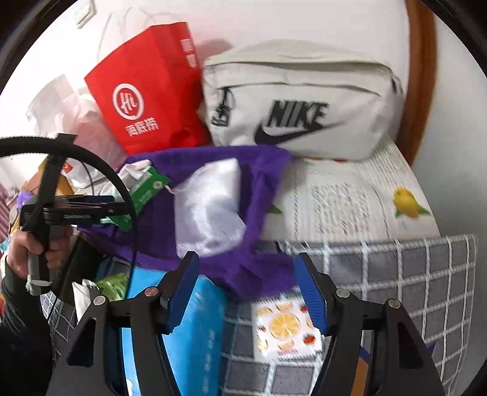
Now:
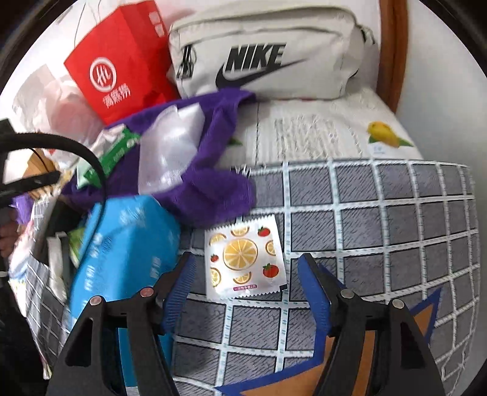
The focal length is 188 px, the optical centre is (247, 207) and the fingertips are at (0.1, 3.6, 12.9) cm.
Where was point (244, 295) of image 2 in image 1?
[286, 357]
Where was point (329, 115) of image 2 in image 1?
[361, 182]
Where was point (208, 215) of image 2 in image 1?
[255, 290]
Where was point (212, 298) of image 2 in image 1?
[259, 359]
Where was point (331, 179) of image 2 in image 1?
[363, 262]
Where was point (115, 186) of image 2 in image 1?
[145, 236]
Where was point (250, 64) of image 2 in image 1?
[291, 121]
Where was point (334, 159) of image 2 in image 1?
[367, 242]
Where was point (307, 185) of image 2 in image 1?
[344, 268]
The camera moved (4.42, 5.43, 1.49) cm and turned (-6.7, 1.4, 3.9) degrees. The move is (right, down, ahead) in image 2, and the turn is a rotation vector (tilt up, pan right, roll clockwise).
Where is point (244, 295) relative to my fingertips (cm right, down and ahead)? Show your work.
Same point in image 1: (286, 357)
Lens distortion: too large to triangulate
Depth by eye ≈ 13.2 cm
Right of the camera ≈ -0.2 cm
Down from the camera ≈ 6.8 cm
Offset = (right, down, depth) - fingertips = (-0.2, 6.8, 13.2) - (0.1, 3.6, 12.9) = (-0.3, 3.2, 0.3) cm
Would closing now pinch that exact spot? no
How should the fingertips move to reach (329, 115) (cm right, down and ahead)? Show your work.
Same point in image 1: (361, 182)
Lens distortion: too large to triangulate
Depth by eye ≈ 22.7 cm
Right of the camera ≈ 11.8 cm
Down from the camera ≈ -13.1 cm
Offset = (right, down, depth) - fingertips = (11.8, -13.1, 22.7) - (0.1, 3.6, 12.9) = (11.7, -16.7, 9.8) cm
Would closing now pinch that exact spot? no
